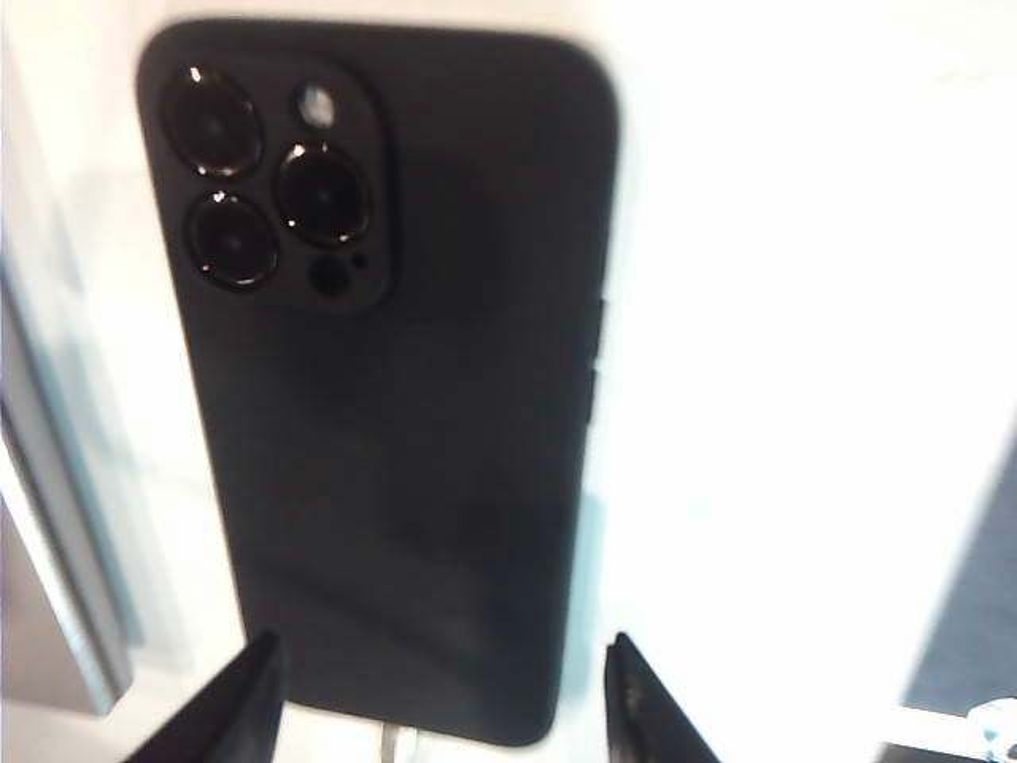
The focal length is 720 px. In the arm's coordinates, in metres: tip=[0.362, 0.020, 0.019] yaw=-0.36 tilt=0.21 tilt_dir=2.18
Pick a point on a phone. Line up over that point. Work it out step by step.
Phone: at (399, 431)
Where the gripper would land: (518, 474)
Gap right in the picture: about -0.022 m
Gap up in the picture: about 0.008 m
Picture right, in the arm's axes = (cos(yaw), sin(yaw)) = (cos(-0.36), sin(-0.36)) = (0.936, -0.352)
Picture up, in the arm's axes = (-sin(yaw), cos(yaw)) = (0.352, 0.936)
Move = gap right * picture right + gap up * picture up = -0.022 * (0.936, -0.352) + 0.008 * (0.352, 0.936) = (-0.018, 0.015) m
New position = tip + move = (0.362, 0.020) + (-0.018, 0.015) = (0.344, 0.035) m
Distance to move = sqrt((-0.018)^2 + 0.015^2) = 0.023 m
Lined up before moving (within 0.02 m)? 0.023 >= 0.02, so no
